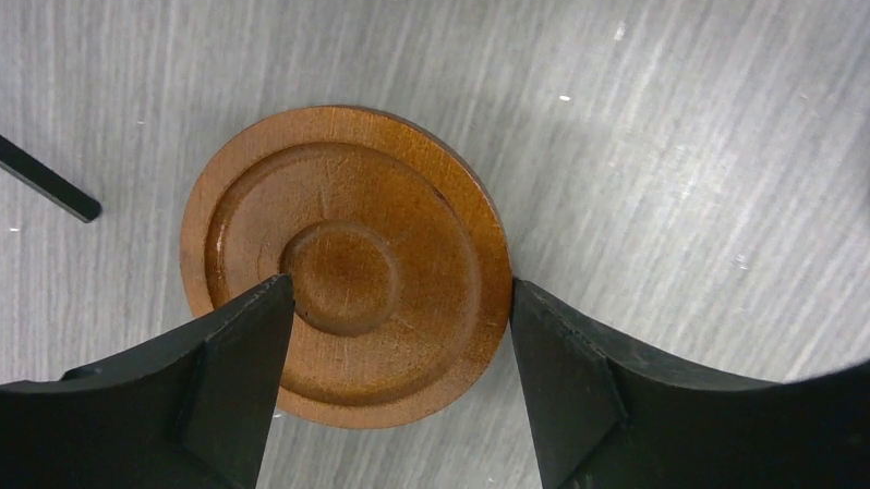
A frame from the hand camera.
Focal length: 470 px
- lens-to-round brown coaster seen at (382,212) distance: 145 millimeters
- the round brown coaster seen at (382,212) L-R distance from jaws: left 5 millimeters
